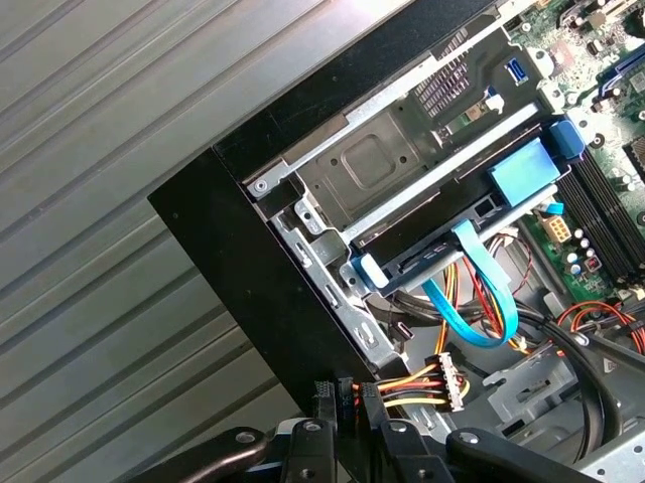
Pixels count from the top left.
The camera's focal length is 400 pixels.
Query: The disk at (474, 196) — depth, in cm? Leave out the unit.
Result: 18.4
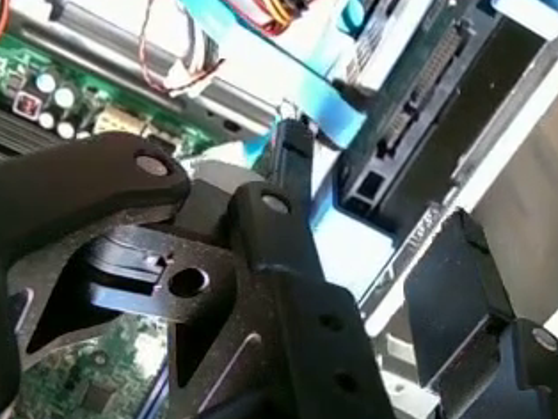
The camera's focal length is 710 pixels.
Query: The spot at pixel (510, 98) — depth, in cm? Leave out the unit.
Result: 17.6
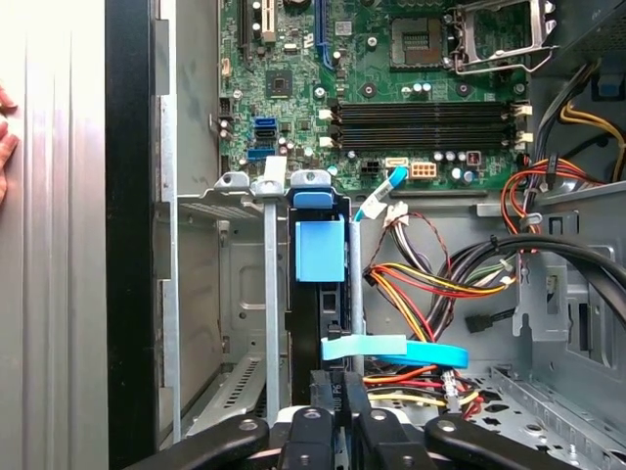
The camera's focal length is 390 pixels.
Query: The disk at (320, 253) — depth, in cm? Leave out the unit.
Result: 16.7
